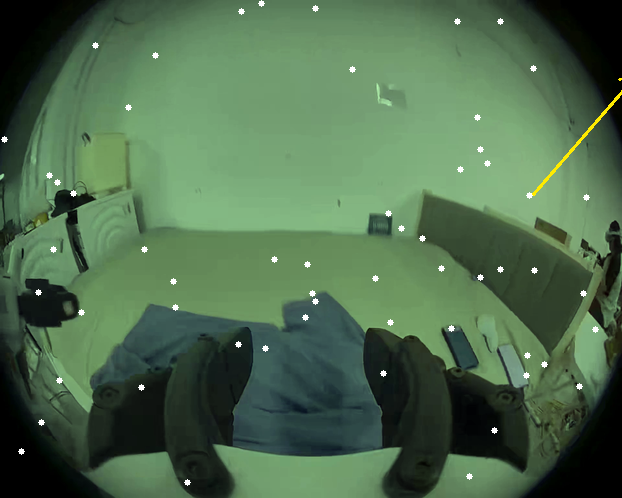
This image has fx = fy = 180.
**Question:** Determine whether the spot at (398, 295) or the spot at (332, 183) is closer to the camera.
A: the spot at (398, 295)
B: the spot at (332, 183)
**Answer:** A

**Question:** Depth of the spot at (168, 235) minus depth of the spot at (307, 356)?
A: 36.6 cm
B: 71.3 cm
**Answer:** B

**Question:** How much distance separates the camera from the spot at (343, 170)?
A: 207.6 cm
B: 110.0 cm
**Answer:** B

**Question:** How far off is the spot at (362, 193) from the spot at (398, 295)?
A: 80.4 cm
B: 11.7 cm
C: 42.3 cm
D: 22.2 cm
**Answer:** A

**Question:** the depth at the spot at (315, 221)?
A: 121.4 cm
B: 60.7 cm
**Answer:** A

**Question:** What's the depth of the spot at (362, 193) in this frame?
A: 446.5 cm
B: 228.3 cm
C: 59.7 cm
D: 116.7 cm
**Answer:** D

